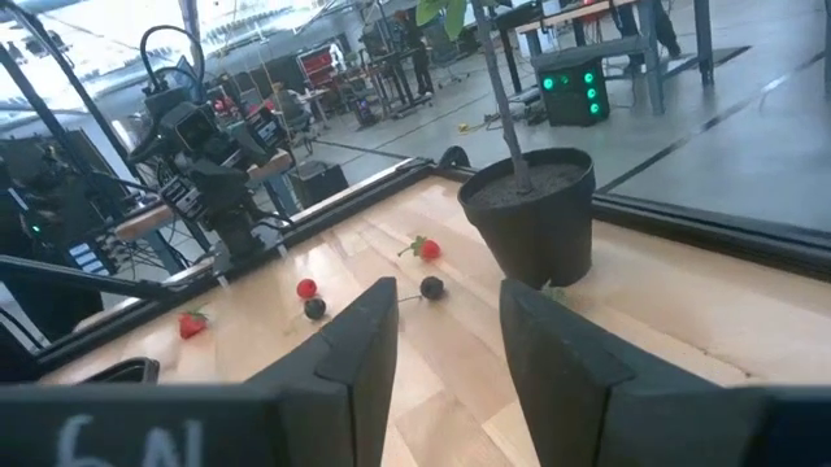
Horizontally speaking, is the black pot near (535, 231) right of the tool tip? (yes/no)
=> yes
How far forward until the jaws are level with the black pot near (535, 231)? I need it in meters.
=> 0.224
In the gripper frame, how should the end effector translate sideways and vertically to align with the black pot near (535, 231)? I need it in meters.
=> 0.086 to the right; 0.062 down
